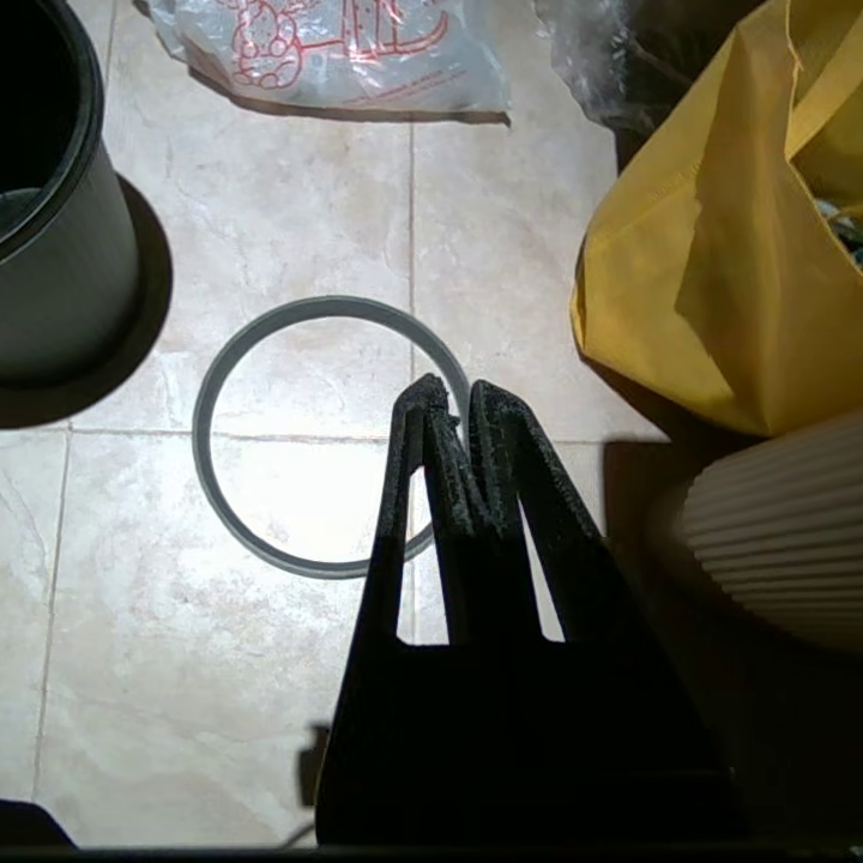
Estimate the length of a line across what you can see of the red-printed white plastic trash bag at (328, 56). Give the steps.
True span ≈ 31.1 cm
Opposite edges: (175, 56), (495, 56)
Span in pixels = 495 - 175 = 320 px
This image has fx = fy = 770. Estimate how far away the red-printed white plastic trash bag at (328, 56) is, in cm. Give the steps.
Depth = focal length × true span / span in pixels = 770 × 31.1 / 320 = 74.8 cm
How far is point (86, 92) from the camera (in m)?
0.466
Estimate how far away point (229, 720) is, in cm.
63.4
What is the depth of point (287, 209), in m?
0.741
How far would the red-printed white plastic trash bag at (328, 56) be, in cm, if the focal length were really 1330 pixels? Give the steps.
Depth = focal length × true span / span in pixels = 1330 × 31.1 / 320 = 129.3 cm
